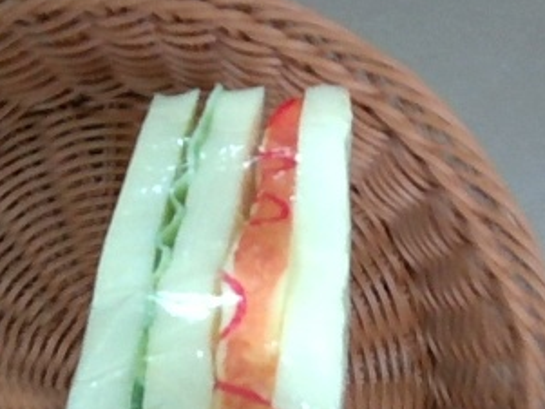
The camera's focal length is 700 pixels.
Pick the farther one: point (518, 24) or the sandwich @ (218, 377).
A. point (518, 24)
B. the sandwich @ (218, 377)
A
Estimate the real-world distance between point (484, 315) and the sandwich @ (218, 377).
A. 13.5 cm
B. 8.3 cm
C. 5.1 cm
A
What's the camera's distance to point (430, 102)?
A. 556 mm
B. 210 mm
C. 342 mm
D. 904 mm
B
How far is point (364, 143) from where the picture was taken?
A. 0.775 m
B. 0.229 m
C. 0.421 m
B
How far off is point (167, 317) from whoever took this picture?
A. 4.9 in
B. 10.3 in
A
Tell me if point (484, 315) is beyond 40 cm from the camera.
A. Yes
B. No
B
